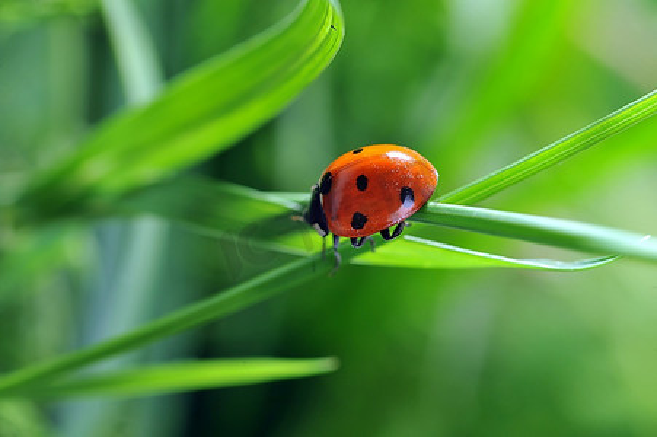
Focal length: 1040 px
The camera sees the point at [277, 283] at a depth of 4 cm.
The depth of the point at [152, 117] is 6 cm.
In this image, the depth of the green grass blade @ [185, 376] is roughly 5 cm.
